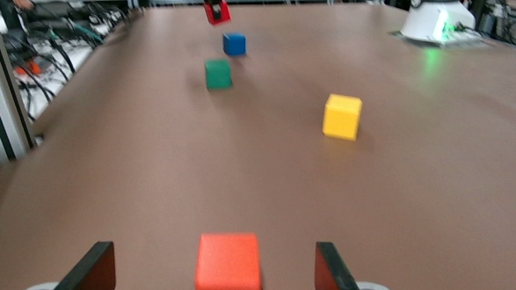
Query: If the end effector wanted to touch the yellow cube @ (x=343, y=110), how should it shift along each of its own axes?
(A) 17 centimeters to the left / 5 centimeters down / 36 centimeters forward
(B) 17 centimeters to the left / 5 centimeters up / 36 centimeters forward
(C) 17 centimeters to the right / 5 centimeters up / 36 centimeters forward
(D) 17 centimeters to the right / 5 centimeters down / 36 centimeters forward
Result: C
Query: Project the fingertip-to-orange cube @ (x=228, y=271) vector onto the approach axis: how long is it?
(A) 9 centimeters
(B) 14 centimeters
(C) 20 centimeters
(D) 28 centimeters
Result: A
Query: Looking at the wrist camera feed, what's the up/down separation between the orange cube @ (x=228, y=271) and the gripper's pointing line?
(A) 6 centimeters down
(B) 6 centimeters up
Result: A
